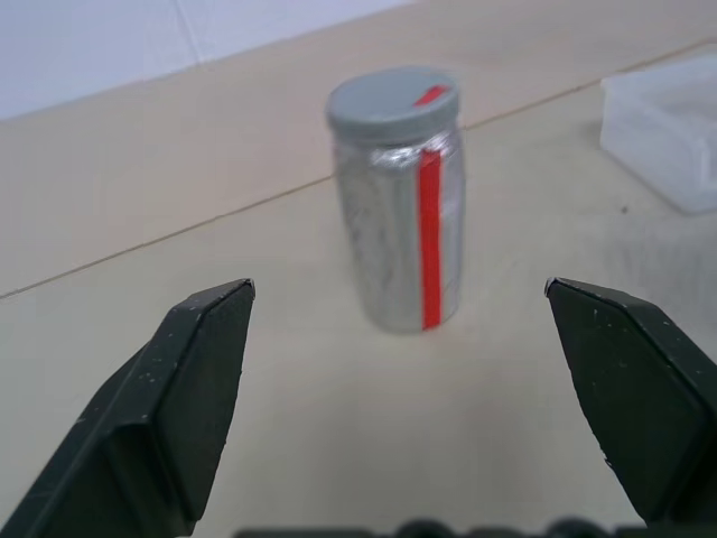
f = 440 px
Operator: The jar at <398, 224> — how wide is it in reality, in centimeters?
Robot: About 5.5 centimeters.
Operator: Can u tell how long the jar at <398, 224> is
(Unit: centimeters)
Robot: About 11.9 centimeters.
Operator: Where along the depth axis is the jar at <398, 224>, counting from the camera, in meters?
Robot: About 0.185 meters.
